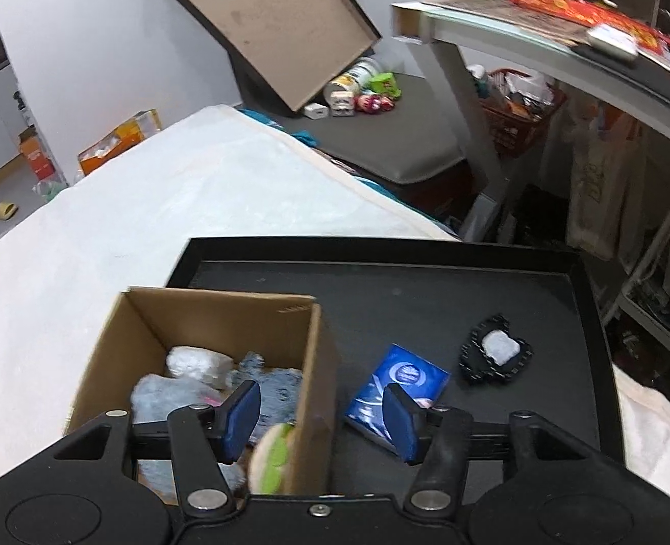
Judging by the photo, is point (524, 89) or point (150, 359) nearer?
point (150, 359)

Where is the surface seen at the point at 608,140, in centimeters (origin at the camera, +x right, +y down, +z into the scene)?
(40.0, -20.0, 42.7)

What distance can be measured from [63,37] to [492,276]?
1.51m

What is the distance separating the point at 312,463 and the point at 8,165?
2.69 m

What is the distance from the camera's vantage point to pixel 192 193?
0.48 meters

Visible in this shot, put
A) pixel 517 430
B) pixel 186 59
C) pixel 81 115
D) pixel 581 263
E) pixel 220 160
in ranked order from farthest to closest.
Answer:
pixel 186 59, pixel 81 115, pixel 220 160, pixel 581 263, pixel 517 430

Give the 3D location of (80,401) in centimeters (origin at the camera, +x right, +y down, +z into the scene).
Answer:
(-15.7, 7.7, 18.7)

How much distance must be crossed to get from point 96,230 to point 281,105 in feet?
1.27

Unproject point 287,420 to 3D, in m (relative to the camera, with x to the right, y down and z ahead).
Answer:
(-0.032, 0.100, 0.242)

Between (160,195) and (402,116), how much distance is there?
0.43 meters

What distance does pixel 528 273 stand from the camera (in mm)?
336

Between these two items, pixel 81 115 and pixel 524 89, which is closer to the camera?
pixel 524 89

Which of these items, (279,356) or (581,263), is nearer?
(279,356)

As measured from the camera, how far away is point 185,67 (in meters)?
1.30

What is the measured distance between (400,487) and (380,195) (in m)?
0.30

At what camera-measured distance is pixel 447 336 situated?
0.994 feet

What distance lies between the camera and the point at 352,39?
722 mm

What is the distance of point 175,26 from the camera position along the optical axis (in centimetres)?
117.5

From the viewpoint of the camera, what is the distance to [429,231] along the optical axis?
1.226 ft

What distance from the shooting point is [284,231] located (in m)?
0.41

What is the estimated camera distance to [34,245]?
46.2cm

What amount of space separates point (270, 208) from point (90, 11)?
1.28 metres

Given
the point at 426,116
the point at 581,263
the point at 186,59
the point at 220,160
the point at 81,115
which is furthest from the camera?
the point at 186,59
